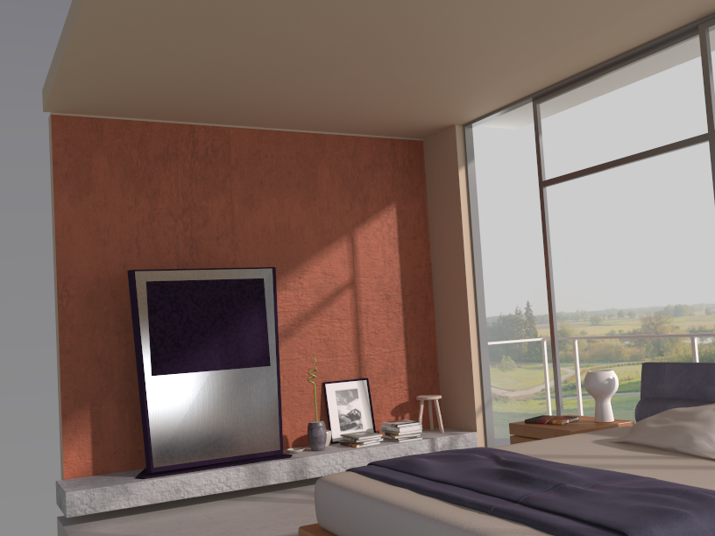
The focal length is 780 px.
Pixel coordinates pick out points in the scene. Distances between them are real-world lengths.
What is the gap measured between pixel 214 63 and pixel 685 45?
131 inches

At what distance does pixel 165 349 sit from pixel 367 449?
1900 millimetres

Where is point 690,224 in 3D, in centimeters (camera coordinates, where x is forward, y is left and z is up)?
(2274, -984, 128)

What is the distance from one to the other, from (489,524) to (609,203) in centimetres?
2192

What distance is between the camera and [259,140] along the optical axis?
23.1 feet

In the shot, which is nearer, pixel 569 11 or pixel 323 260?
pixel 569 11

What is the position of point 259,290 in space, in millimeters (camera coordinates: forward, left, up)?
(6490, 812, -186)

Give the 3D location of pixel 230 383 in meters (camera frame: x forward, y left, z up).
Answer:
(6.25, 1.02, -0.92)

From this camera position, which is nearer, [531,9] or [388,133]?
[531,9]

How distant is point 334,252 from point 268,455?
200 centimetres

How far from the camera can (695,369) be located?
4600 mm

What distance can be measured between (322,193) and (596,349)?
17.8 meters

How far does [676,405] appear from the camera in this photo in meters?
4.46

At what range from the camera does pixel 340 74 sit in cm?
571

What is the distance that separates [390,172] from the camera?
7647mm

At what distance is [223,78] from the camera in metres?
5.67

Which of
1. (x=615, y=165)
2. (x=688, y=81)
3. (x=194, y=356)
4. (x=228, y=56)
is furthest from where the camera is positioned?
(x=688, y=81)

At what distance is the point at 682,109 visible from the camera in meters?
23.0

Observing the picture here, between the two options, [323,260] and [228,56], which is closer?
[228,56]

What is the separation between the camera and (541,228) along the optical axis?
23.7 m

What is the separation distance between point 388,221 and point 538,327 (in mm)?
16911

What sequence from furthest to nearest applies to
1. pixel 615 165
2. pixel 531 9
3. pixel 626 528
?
pixel 615 165 > pixel 531 9 > pixel 626 528

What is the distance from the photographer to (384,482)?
11.9ft
